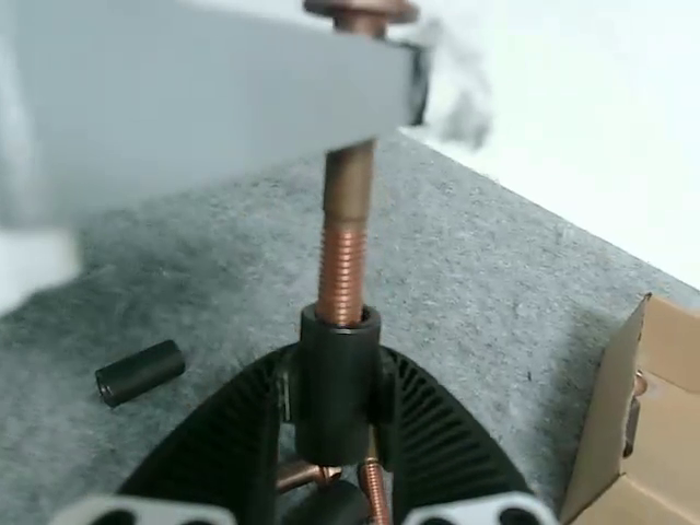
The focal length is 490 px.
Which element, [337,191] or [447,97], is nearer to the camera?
[337,191]

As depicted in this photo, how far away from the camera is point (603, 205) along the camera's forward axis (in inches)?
17.60

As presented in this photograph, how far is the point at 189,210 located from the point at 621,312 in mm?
324

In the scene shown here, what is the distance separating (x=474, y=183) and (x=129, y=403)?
1.187 feet

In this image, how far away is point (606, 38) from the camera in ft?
1.289

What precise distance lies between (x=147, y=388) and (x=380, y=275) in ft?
0.536

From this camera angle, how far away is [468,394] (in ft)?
0.900

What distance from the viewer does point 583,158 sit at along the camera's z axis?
440mm

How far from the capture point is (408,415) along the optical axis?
102 mm

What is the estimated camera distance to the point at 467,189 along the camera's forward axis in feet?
1.529

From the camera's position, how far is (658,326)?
30.5cm

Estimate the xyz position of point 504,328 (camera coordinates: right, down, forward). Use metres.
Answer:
(0.093, 0.043, 0.325)

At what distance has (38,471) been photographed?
0.192m

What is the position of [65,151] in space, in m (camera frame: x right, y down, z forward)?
(-0.033, -0.012, 0.054)

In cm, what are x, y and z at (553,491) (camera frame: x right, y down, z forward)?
(9.2, 11.1, 24.0)

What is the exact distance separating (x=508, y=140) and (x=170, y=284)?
0.339 metres

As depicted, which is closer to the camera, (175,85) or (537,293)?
(175,85)

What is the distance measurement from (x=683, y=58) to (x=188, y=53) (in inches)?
16.61

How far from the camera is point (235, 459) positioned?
0.085 m

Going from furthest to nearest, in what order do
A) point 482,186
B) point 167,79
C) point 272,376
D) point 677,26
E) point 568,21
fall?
point 482,186, point 568,21, point 677,26, point 272,376, point 167,79

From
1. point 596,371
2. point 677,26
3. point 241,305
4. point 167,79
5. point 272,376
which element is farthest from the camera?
point 677,26
